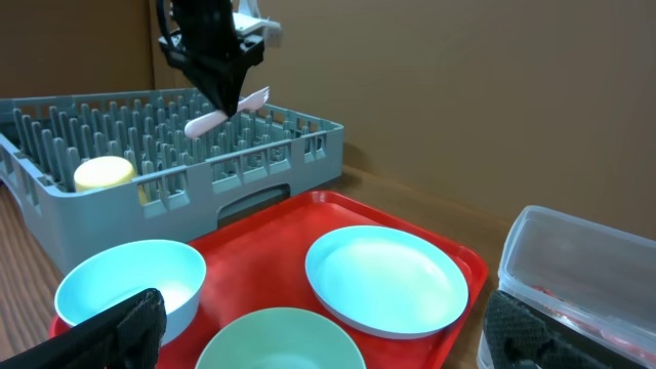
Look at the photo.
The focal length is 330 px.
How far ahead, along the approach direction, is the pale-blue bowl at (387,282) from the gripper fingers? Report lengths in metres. 0.234 metres from the fingertips.
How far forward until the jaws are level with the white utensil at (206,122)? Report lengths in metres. Still 0.349 metres.
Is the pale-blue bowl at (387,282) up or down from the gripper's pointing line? It's down.
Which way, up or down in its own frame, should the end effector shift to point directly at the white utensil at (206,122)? The gripper should go down.
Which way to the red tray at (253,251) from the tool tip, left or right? Pretty sure it's left.
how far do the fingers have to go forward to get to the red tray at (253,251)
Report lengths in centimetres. It's 27.6 centimetres.
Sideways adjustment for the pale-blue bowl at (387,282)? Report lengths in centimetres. It's 7.2 centimetres right.
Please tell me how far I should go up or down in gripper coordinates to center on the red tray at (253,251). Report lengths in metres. The gripper should go 0.183 metres down.
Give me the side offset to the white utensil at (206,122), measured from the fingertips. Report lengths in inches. Just about 6.1 inches left.
